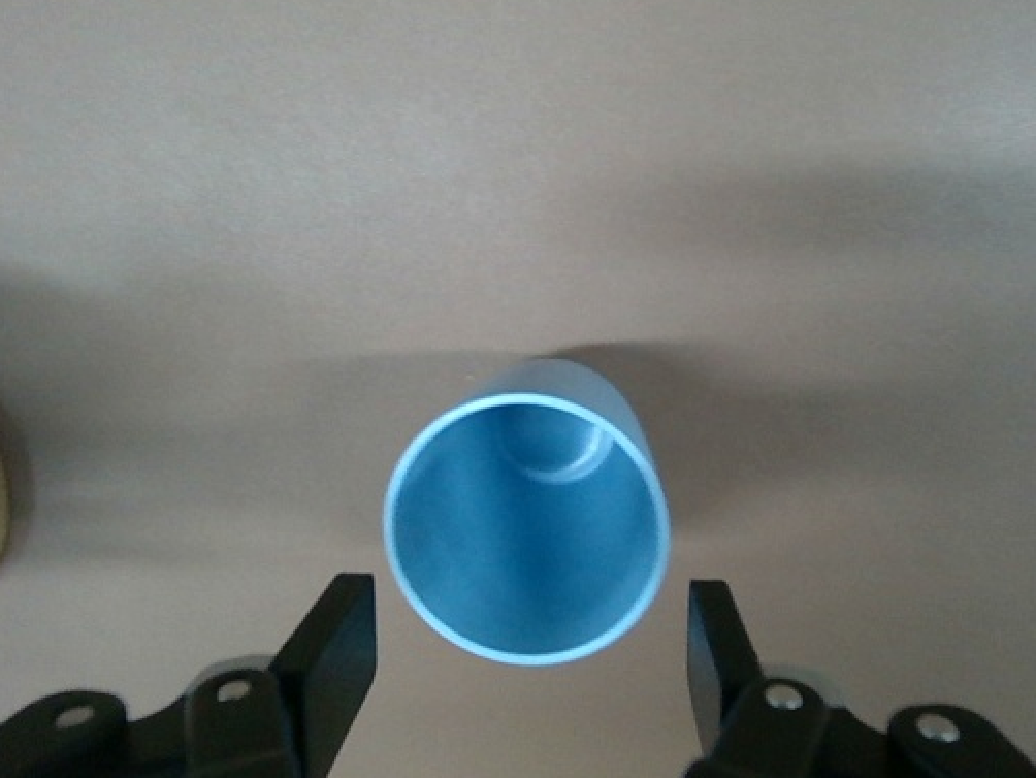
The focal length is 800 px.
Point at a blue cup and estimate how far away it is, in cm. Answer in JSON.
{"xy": [525, 498], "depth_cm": 31.0}
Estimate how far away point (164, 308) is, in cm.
31.7
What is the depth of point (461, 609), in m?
0.23
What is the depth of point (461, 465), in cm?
28.2
